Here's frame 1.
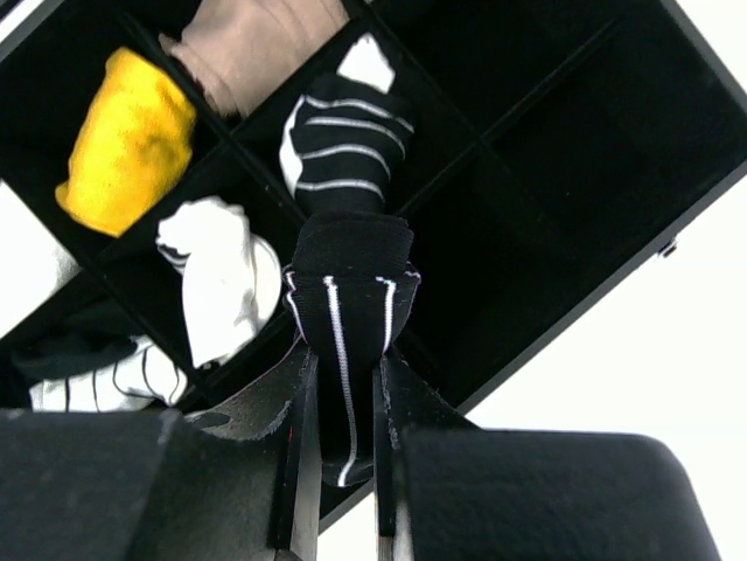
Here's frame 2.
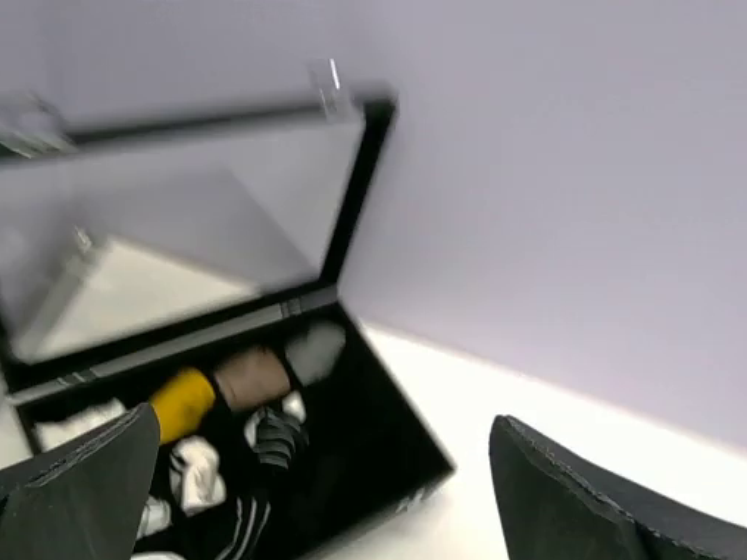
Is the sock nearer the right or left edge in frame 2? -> left
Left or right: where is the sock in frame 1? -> left
